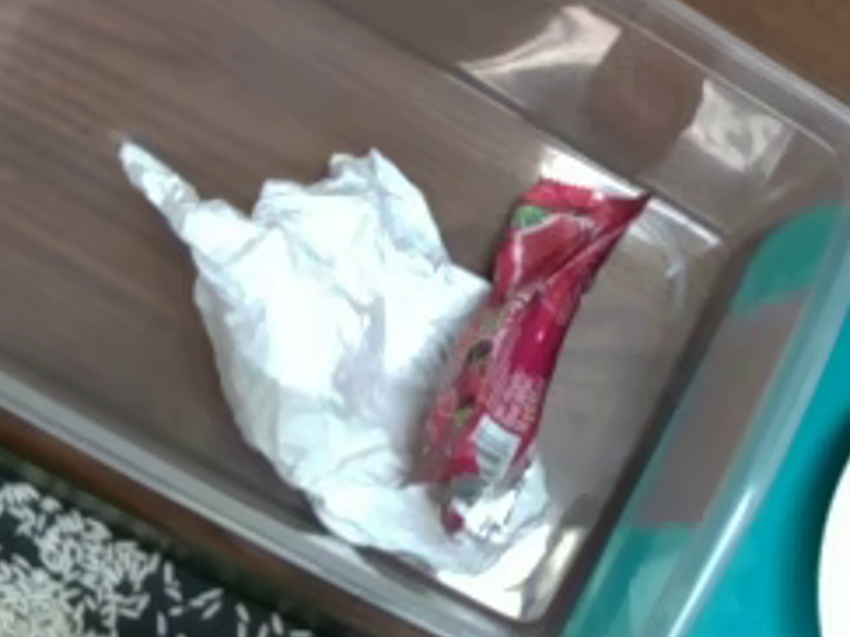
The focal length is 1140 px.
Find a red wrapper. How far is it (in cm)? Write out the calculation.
Location: (571, 222)
Edges: (466, 327), (555, 367)
Apparent span = √((555 − 466)² + (367 − 327)²) = 98 px
Actual span ≈ 3.1 cm
Depth = focal length × actual span / apparent span = 1140 × 3.1 / 98 = 36.1 cm
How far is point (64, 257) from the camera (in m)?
0.373
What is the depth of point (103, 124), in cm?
38.2
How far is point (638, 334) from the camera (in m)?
0.407
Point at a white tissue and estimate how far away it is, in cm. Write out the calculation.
Location: (337, 299)
Edges: (234, 418), (471, 313)
Apparent span = √((471 − 234)² + (418 − 313)²) = 259 px
Actual span ≈ 8.2 cm
Depth = focal length × actual span / apparent span = 1140 × 8.2 / 259 = 36.1 cm
